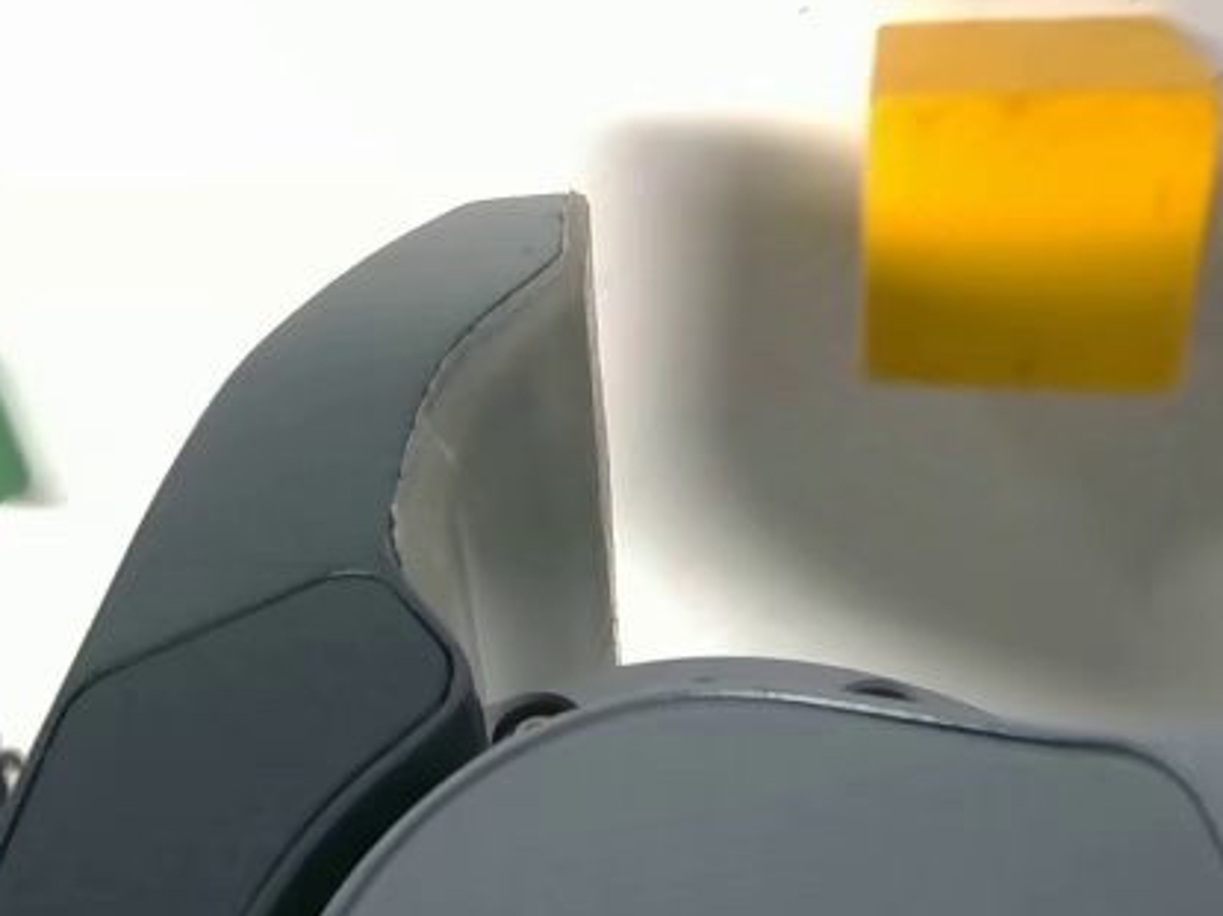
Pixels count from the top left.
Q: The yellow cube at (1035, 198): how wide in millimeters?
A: 40 mm
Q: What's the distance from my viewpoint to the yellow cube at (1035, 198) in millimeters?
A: 139 mm
